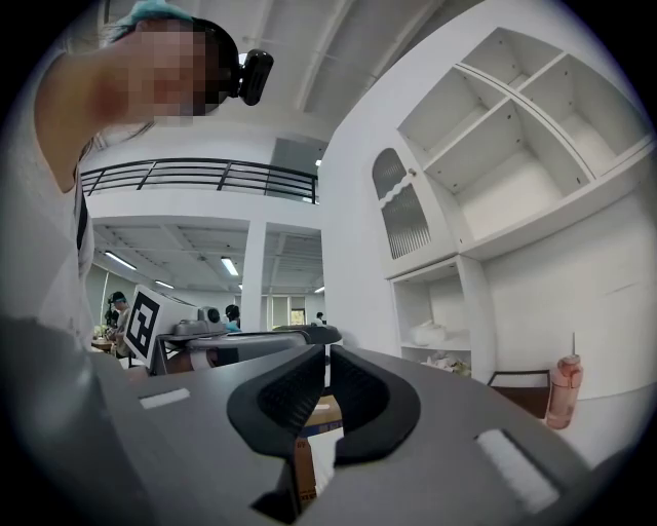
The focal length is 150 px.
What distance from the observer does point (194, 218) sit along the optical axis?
1590 mm

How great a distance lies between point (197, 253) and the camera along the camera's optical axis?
2.520m

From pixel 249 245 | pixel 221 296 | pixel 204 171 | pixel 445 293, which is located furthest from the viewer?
pixel 221 296

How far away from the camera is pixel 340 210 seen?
1.641 metres

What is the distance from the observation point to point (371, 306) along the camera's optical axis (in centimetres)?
107.4

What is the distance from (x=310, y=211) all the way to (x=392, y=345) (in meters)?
1.995

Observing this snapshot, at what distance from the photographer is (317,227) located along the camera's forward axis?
2.179 meters

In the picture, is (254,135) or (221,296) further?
(221,296)

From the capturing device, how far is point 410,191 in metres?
0.504

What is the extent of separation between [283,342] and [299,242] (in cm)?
278.0

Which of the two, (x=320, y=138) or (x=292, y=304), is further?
(x=292, y=304)

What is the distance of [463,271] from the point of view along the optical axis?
342 millimetres

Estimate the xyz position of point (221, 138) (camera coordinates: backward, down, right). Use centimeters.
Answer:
(-238.9, -273.3, -234.5)

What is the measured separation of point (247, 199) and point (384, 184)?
192.9 cm

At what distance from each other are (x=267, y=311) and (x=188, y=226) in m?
3.805

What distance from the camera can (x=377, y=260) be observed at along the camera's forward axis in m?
1.050

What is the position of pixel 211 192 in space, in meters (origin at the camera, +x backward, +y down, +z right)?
(-1.717, -0.987, -1.613)

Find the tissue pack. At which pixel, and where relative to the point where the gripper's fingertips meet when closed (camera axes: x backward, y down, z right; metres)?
[429, 332], offset (-0.313, 0.161, 0.322)
